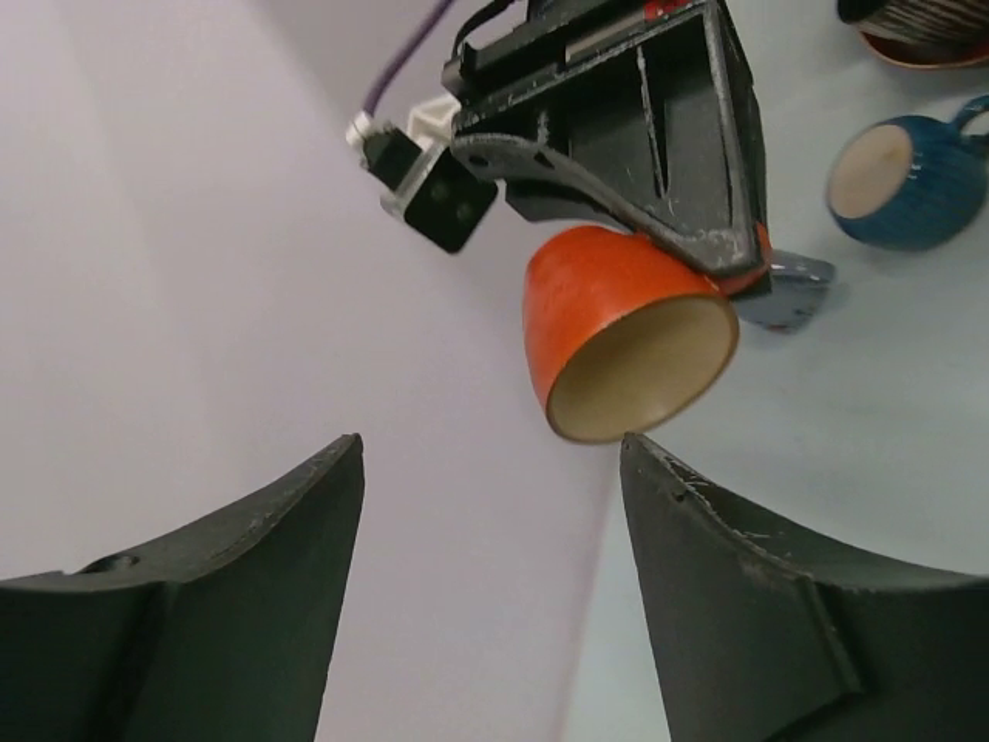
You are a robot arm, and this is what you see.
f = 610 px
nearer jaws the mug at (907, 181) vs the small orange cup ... The small orange cup
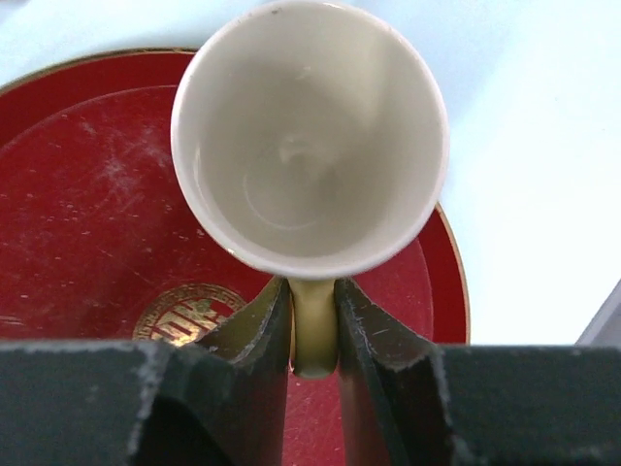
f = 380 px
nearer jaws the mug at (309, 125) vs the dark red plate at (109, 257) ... The mug
